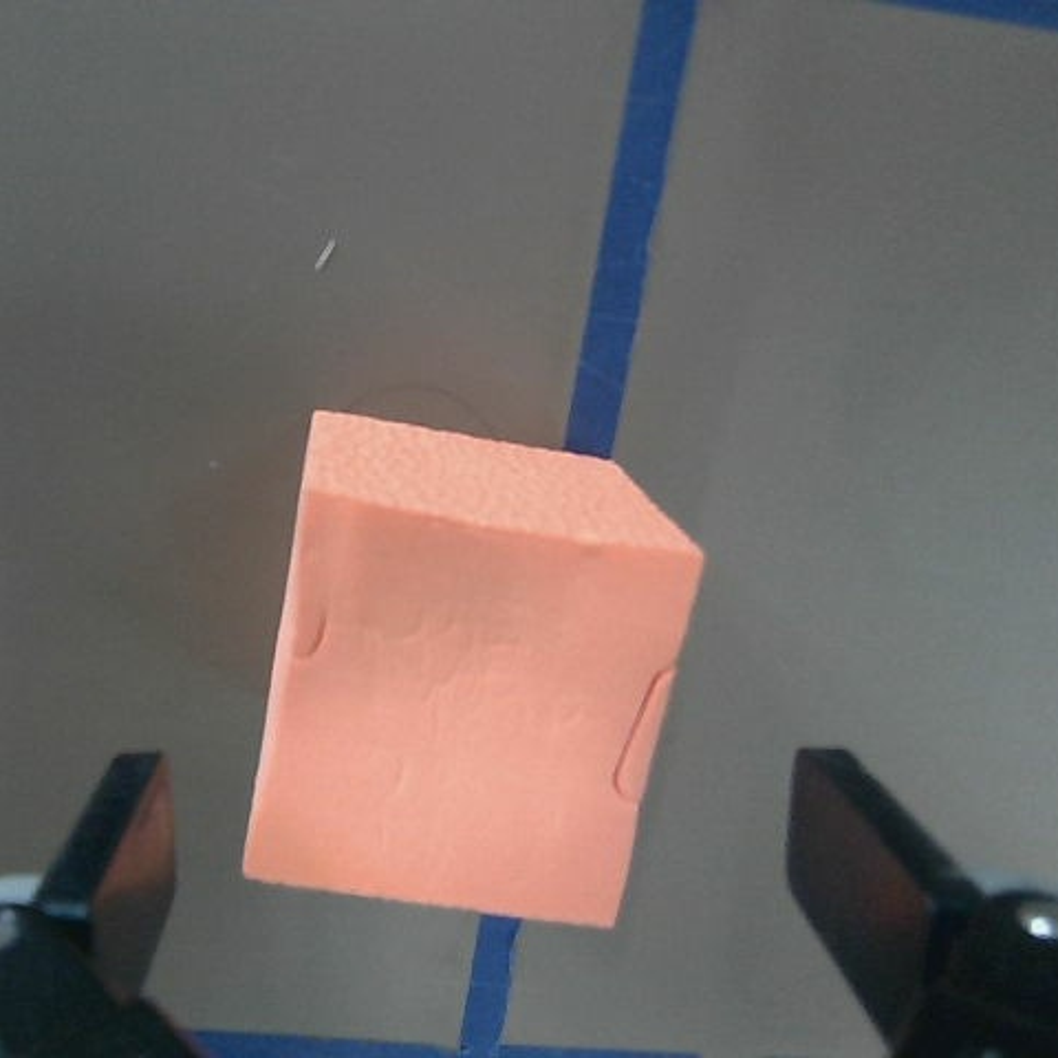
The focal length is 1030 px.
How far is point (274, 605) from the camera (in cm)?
20.8
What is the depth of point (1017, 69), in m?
0.185
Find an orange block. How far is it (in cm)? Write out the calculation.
Position in the image: (490, 594)
Edges: (279, 643), (664, 703)
Span in the image = sqrt((664 - 279)^2 + (703 - 643)^2) = 390 px
Actual span ≈ 5.7 cm
Distance = focal length * actual span / span in the image = 1030 * 5.7 / 390 = 15.1 cm
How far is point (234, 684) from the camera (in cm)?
21.3
